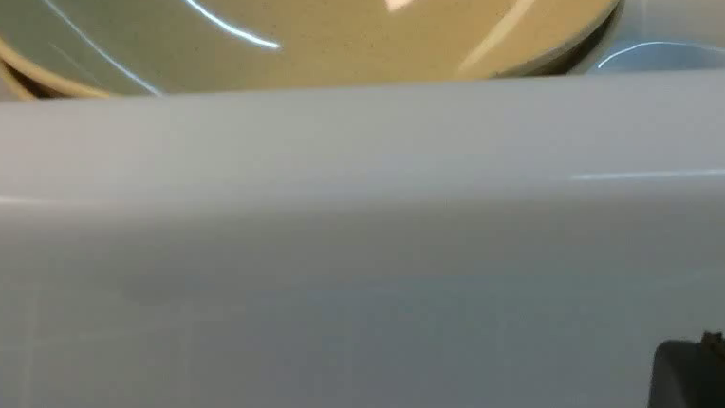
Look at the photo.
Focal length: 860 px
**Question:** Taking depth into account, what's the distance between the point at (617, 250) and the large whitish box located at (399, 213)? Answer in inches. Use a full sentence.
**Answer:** Between the point at (617, 250) and the large whitish box located at (399, 213), the distance is 1.5 inches.

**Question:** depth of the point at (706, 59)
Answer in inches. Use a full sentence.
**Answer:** Measured from the camera, the point at (706, 59) is 13.5 inches away.

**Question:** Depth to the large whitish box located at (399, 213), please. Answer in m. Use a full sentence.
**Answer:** From where the picture was taken, the large whitish box located at (399, 213) is about 0.140 metres away.

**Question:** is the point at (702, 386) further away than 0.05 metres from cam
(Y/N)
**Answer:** Y.

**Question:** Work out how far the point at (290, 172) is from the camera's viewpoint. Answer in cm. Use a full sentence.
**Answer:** The point at (290, 172) has a depth from the camera of 14.1 centimetres.

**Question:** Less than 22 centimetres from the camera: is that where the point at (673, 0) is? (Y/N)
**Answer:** N.

